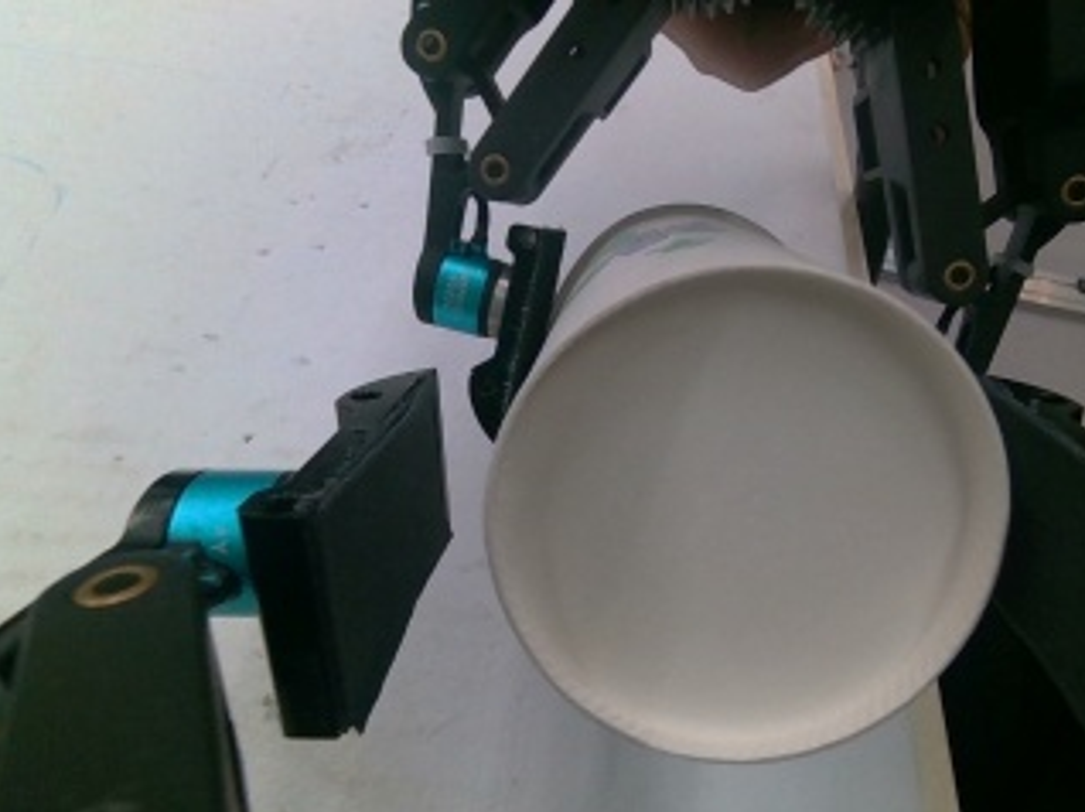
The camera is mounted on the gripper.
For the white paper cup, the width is 5 centimeters.
